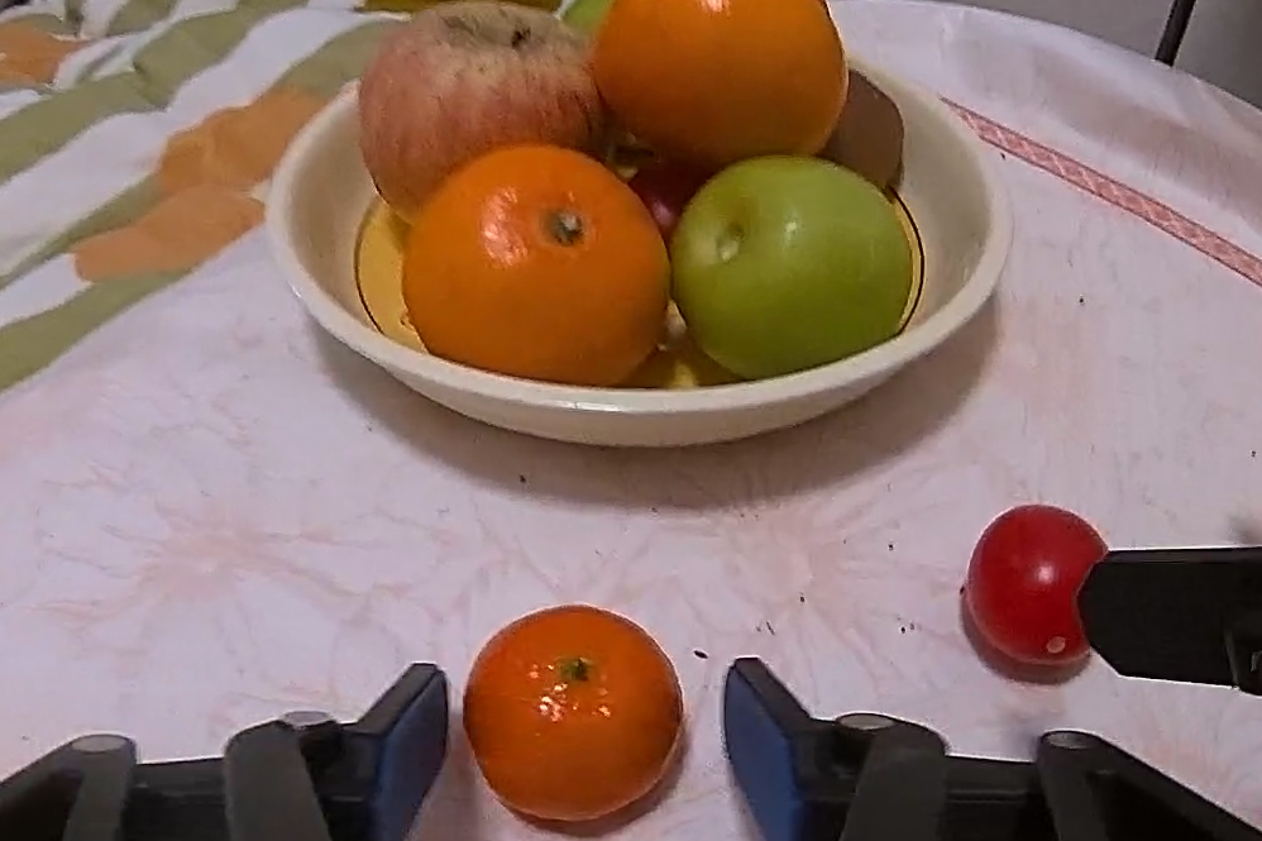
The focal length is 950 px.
To make the green apple located at (790, 257) bump the red-yellow apple located at (481, 75) by a sideways shove, should the shove go leftward or rightward, as the camera sees it? Answer: Leftward
To find the cream bowl located at (320, 195) in a copy of this photo rotated 180 degrees, should you look on the right or left? Answer: Right
Suppose a pointer is wrongly resting on the green apple located at (790, 257) instead of the red-yellow apple located at (481, 75). To fix it, should it slide left or right in the picture? Answer: Left
